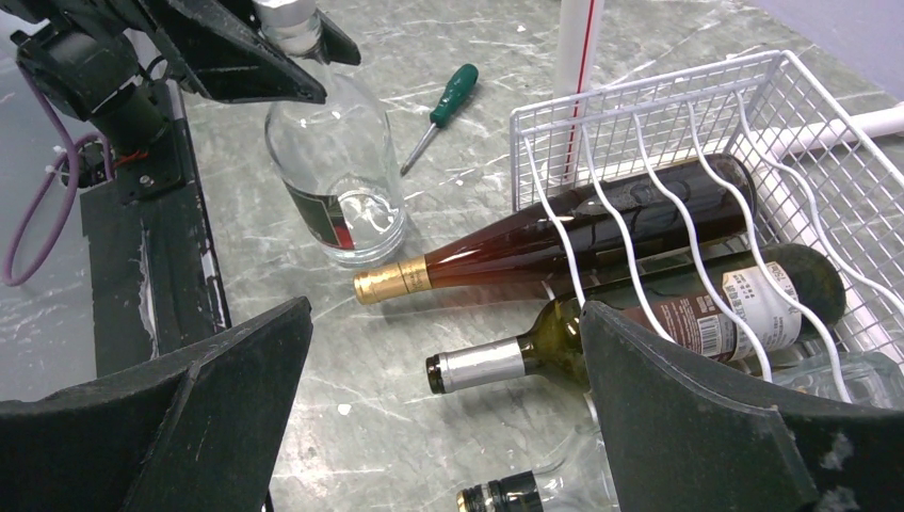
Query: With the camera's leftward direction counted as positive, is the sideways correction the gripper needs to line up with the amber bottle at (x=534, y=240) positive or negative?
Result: negative
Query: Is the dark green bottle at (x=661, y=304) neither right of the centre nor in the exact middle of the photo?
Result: no
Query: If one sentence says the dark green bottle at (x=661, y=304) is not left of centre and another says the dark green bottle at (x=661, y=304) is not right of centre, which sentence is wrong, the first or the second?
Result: the second
